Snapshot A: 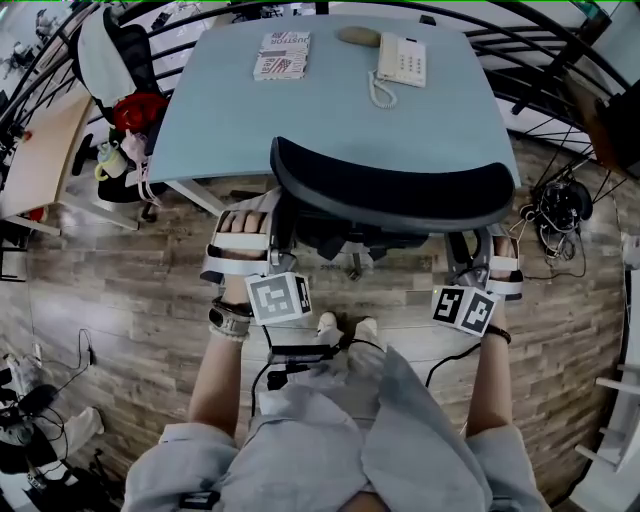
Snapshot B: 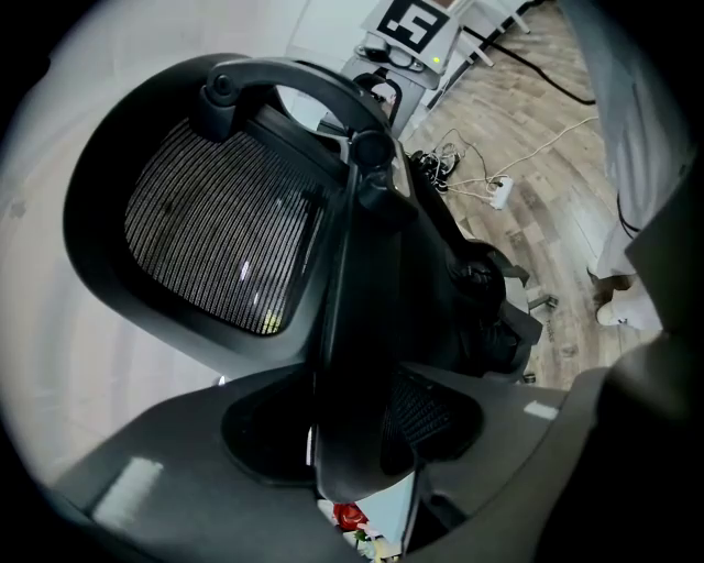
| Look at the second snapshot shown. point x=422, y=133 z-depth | 5.6 ft |
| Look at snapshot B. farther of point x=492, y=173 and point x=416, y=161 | Point x=416, y=161 |
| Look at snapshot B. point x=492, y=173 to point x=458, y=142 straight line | 2.1 ft |
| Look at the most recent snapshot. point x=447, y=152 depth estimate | 4.2 ft |
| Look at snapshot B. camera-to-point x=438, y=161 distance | 4.3 ft |
